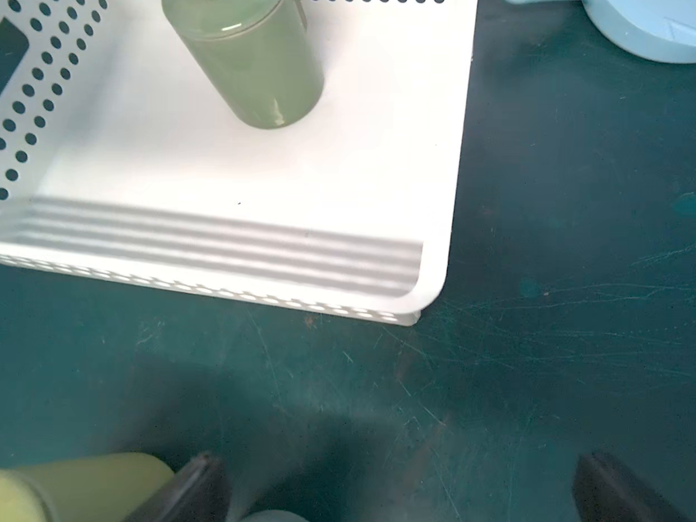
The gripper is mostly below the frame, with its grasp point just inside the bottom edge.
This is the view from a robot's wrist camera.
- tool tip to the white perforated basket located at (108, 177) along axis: 23.3cm
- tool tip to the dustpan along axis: 28.8cm
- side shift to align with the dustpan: 21.3cm to the right
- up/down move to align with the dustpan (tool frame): 13.0cm up
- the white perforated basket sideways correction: 23.3cm to the left
